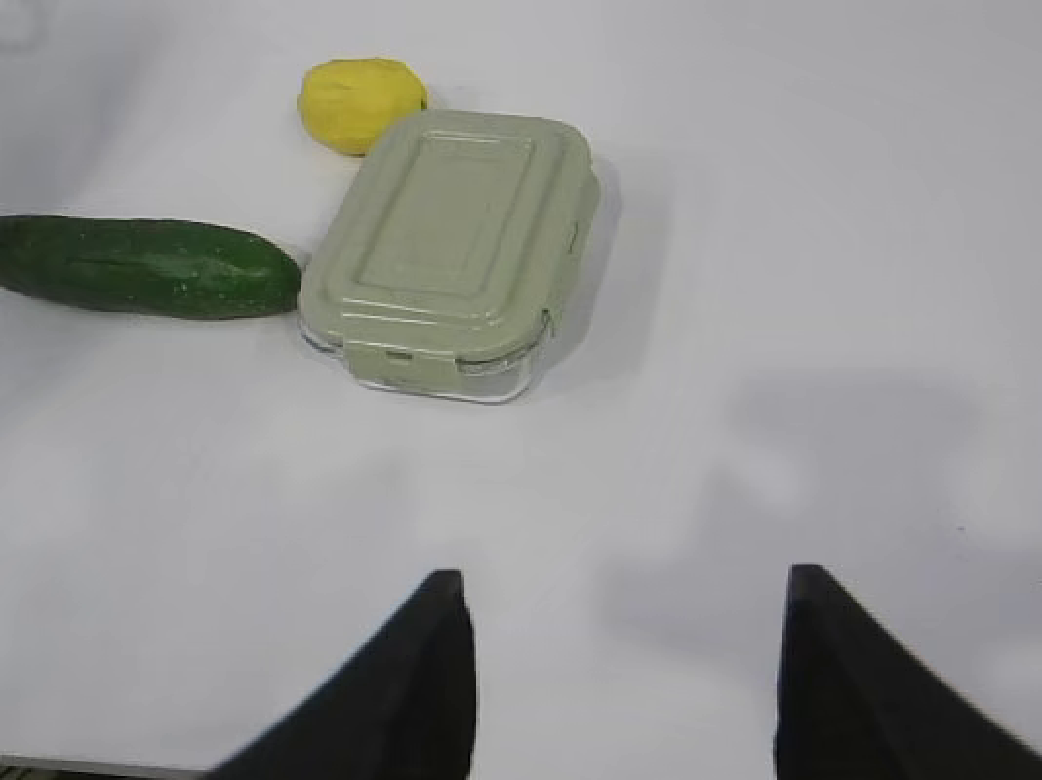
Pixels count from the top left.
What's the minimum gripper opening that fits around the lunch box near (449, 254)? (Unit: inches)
4.4 inches
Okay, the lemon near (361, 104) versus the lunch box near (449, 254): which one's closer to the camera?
The lunch box
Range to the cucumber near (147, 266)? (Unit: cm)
43.5 centimeters
